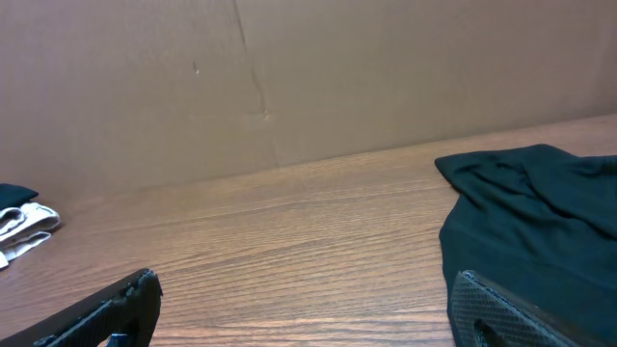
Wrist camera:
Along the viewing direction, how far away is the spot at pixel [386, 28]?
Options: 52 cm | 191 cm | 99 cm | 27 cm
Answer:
52 cm
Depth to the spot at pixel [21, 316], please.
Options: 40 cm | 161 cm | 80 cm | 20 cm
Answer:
40 cm
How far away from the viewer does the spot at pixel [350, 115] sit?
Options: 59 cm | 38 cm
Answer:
59 cm
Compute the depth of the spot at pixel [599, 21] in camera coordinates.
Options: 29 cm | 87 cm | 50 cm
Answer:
50 cm
